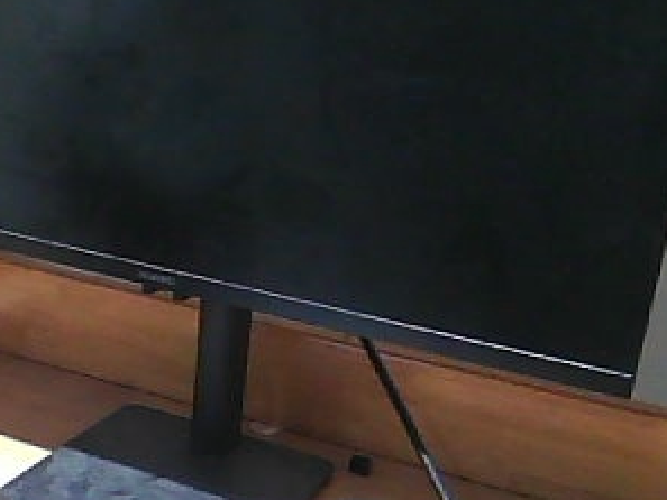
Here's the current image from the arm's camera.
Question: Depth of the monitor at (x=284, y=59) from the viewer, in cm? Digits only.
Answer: 60.7

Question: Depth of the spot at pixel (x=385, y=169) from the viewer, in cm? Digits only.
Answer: 59.7

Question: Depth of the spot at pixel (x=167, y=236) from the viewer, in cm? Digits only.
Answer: 65.1

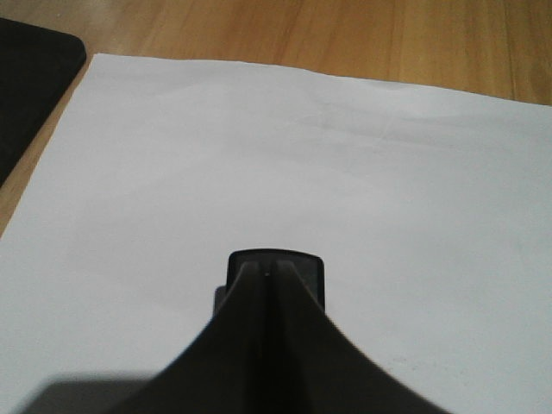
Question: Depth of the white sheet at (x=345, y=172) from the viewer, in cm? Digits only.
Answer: 23.2

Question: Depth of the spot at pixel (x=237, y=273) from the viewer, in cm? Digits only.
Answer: 12.6

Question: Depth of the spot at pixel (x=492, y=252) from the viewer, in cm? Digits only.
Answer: 21.0

